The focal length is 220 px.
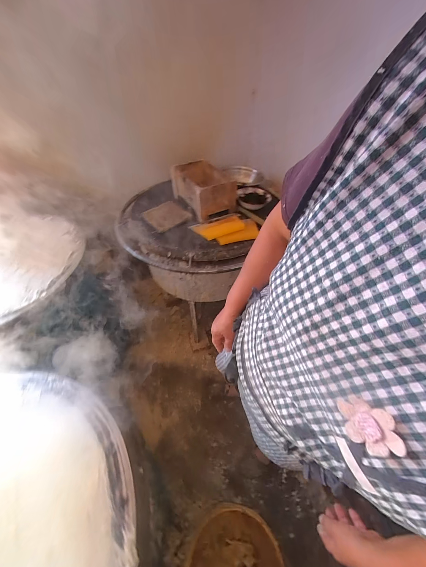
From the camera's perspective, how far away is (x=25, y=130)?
0.991m

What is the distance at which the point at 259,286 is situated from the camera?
0.427 metres

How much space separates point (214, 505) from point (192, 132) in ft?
4.977

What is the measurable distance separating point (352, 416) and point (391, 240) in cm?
13.6

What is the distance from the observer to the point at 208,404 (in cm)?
113.7

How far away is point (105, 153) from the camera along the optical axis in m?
1.119

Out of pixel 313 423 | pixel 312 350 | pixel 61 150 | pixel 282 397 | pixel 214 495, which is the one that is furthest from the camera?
pixel 61 150

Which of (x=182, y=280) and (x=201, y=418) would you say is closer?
(x=182, y=280)

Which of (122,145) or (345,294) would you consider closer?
(345,294)

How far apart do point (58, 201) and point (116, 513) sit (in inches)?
57.83

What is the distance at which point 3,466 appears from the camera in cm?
40.7

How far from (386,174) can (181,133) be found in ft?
3.732

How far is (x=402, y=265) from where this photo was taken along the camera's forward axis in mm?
144

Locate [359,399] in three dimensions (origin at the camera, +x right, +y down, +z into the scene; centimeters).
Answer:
(11.3, 8.9, 17.3)

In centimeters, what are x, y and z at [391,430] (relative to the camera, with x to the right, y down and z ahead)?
(12.2, 10.0, 15.3)

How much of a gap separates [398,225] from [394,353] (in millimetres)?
85

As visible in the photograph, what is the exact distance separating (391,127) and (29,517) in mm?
673

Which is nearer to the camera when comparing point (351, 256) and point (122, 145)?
point (351, 256)

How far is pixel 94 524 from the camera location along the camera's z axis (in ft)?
1.197

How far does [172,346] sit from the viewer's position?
1.350 m

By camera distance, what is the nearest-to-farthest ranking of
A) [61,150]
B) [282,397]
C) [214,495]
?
[282,397] < [214,495] < [61,150]

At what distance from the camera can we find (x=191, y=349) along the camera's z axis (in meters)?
1.336

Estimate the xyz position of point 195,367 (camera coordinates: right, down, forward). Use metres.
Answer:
(-0.097, 0.478, 1.266)
